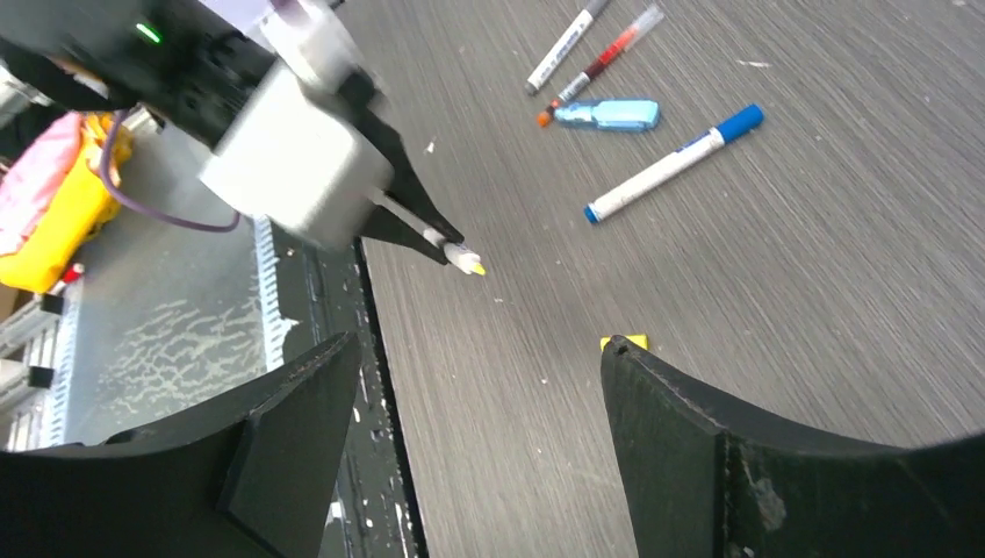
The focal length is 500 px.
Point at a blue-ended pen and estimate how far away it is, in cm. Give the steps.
Pixel: (733, 128)
Edges: (586, 217), (761, 111)
Size in pixels = √((761 − 586)² + (217 − 111)²) = 205 px
Real size ≈ 14.4 cm
Distance = focal length × real size / size in pixels = 500 × 14.4 / 205 = 35.1 cm
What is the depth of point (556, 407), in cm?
36.3
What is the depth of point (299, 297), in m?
0.514
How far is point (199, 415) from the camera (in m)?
0.086
